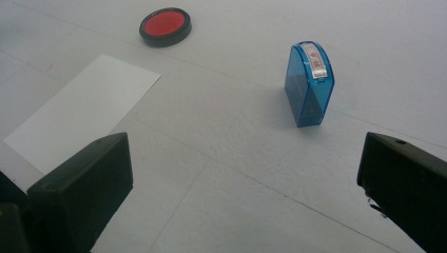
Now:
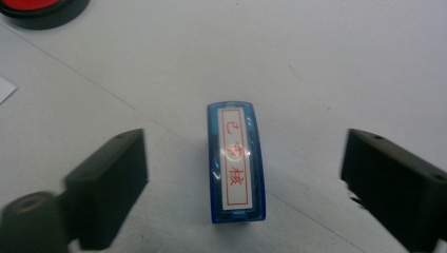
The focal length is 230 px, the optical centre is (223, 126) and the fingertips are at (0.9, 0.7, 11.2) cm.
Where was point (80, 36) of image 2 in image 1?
[190, 46]
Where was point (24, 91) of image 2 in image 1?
[165, 76]
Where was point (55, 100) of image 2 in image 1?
[184, 78]
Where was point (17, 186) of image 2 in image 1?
[174, 121]
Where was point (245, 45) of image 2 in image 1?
[295, 37]
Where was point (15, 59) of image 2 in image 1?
[155, 62]
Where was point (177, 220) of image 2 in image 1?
[274, 128]
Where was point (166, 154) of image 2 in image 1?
[259, 97]
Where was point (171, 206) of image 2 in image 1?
[268, 121]
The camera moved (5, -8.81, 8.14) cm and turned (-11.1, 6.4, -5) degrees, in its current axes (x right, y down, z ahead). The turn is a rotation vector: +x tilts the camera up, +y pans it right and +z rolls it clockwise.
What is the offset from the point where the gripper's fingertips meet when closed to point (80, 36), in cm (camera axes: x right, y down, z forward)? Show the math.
Match in image 1: (190, 46)
Lens distortion: small
Without the rotation = (190, 46) rotated by (11.1, -6.4, 5) degrees = (169, -15)
Disparity in x = 169 - 80 = 89 px
Pixels from centre = 169 - 223 = -54 px
Depth = (focal length · move right - pixels from centre · move ahead) / disparity = (230 · 5 - (-54) · 8.14) / 89 = (1150 - (-439.56)) / 89 = 1589.56 / 89 = 17.9 cm
Right of the camera = (x - centre x) · depth / focal length = (80 - 223) · 17.9 / 230 = -11.1 cm
Down from the camera = (y - centre y) · depth / focal length = (36 - 126) · 17.9 / 230 = -7.0 cm
From the fingertips = (right, down, depth) - fingertips = (-11.1, -7.0, 17.9) - (0.9, 0.7, 11.2) = (-12.0, -7.7, 6.7) cm
Would the fingertips close on that exact spot? no
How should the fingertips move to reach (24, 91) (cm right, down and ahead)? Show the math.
Match in image 1: (165, 76)
Lens distortion: small
Without the rotation = (165, 76) rotated by (11.1, -6.4, 5) degrees = (139, 17)
Disparity in x = 139 - 24 = 115 px
Pixels from centre = 139 - 223 = -84 px
Depth = (focal length · move right - pixels from centre · move ahead) / disparity = (230 · 5 - (-84) · 8.14) / 115 = (1150 - (-683.76)) / 115 = 1833.76 / 115 = 15.9 cm
Right of the camera = (x - centre x) · depth / focal length = (24 - 223) · 15.9 / 230 = -13.8 cm
Down from the camera = (y - centre y) · depth / focal length = (91 - 126) · 15.9 / 230 = -2.4 cm
From the fingertips = (right, down, depth) - fingertips = (-13.8, -2.4, 15.9) - (0.9, 0.7, 11.2) = (-14.7, -3.1, 4.7) cm
Would the fingertips close on that exact spot? no
